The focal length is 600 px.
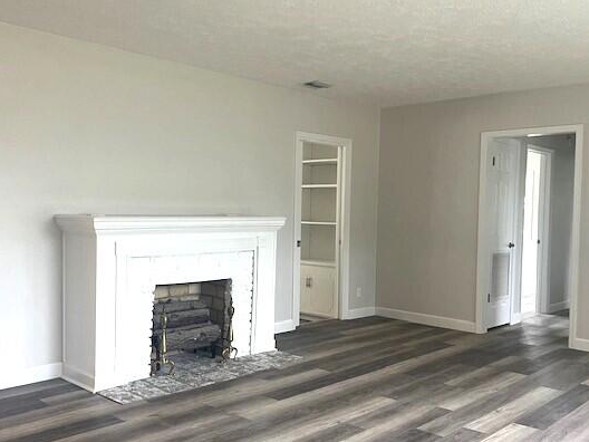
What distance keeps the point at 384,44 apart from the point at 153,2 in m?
1.66

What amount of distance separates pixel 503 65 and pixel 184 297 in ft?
10.5

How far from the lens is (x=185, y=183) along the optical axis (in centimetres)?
509

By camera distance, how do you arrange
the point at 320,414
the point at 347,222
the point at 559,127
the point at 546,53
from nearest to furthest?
the point at 320,414 → the point at 546,53 → the point at 559,127 → the point at 347,222

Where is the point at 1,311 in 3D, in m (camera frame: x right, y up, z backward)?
(-1.96, -0.61, -3.97)

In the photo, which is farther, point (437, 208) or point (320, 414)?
point (437, 208)

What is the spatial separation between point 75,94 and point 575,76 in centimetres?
412

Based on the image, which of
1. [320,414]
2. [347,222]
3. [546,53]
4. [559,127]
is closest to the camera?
[320,414]

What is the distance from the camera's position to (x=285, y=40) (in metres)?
4.28

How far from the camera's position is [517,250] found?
22.6 ft

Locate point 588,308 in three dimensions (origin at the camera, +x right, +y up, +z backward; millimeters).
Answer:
(2669, -796, -5484)

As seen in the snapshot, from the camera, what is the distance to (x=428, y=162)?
6.62 m

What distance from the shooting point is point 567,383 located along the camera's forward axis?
444 cm

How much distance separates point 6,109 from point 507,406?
3.82 meters

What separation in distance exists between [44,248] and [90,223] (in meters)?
0.56

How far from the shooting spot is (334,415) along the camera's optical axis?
3624 millimetres

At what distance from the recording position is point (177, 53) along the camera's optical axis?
4663 millimetres

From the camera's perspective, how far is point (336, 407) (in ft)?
12.4

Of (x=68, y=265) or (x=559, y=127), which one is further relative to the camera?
(x=559, y=127)

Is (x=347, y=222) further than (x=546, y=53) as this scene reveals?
Yes

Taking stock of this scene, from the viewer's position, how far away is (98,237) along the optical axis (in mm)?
3888

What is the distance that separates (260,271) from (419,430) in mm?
2062

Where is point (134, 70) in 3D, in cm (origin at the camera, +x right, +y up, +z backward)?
(-125, 117, -468)
